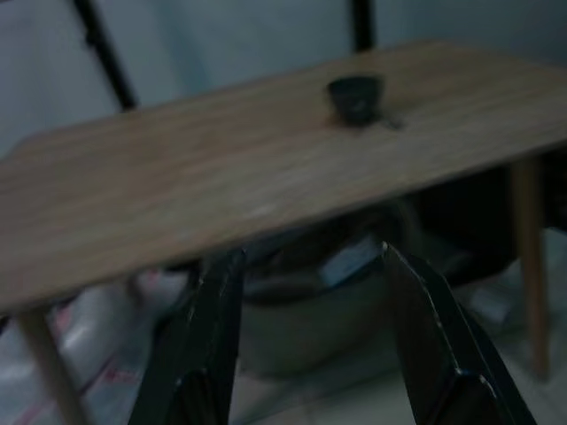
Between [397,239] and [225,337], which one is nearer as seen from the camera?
[225,337]

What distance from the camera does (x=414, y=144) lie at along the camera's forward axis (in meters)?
0.498

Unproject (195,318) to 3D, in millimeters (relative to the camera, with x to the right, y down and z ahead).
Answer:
(-19, 23, 77)

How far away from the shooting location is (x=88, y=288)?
391 millimetres

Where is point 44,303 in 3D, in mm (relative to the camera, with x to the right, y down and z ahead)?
(-258, 98, 383)

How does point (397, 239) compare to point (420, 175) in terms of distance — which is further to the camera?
point (397, 239)

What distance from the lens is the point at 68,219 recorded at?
49.7 centimetres

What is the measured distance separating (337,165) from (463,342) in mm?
431

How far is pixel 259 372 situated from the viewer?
883mm

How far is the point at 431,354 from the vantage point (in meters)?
0.075

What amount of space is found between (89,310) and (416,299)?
3.238ft

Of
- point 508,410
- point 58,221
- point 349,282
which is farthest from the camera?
point 349,282

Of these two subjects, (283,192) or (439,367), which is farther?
(283,192)

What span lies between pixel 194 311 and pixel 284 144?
508 mm

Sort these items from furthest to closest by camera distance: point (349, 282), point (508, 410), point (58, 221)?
point (349, 282) > point (58, 221) > point (508, 410)

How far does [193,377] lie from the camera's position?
65 mm

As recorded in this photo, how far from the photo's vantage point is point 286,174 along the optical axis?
494 millimetres

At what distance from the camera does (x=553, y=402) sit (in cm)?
80.6

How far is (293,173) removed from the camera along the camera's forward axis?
0.494m

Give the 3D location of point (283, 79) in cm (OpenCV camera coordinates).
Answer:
(-0.9, -31.4, 86.1)

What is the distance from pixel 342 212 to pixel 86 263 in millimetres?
300

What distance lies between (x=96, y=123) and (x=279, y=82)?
0.441 meters
